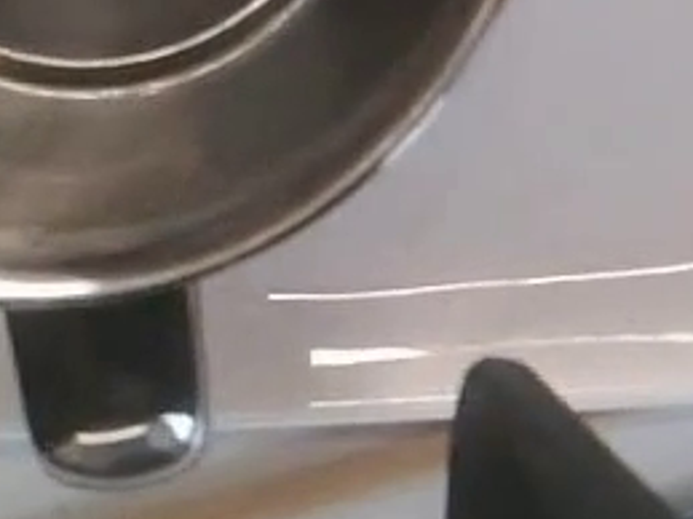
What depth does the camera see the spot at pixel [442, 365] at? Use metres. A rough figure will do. I'd estimate 0.20 metres.
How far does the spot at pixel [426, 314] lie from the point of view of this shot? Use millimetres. The spot at pixel [426, 314] sits about 197 millimetres away.
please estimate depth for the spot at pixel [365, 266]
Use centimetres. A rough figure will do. It's about 19 centimetres away.
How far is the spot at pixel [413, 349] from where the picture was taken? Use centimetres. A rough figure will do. Roughly 20 centimetres.
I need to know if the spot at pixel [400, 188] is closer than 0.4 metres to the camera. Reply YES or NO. YES
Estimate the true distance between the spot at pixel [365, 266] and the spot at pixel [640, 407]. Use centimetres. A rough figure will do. Roughly 5 centimetres.
